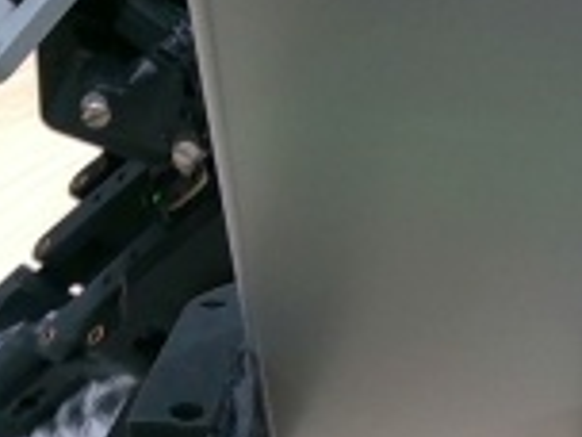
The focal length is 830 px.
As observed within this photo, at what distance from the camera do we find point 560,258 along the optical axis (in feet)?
0.21

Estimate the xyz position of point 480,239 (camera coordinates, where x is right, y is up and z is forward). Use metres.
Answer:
(0.015, -0.002, 0.064)

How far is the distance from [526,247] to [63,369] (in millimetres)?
182

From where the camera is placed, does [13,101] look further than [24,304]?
Yes

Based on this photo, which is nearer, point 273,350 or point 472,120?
point 472,120

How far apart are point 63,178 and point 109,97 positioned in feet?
0.80

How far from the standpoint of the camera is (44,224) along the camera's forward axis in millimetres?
379

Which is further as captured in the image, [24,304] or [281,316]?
[24,304]

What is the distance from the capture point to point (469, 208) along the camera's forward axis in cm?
6.2

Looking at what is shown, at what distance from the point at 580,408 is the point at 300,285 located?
31 mm

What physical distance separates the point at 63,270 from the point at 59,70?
0.292 feet

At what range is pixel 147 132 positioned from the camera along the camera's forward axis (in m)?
0.19

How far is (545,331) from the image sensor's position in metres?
0.07

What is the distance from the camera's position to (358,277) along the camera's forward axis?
2.79 inches

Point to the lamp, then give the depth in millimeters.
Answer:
(503,235), 63 millimeters

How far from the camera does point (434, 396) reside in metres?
0.08

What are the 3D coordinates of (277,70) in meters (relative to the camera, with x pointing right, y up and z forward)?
(-0.001, 0.010, 0.057)

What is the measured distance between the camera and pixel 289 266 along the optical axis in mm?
72
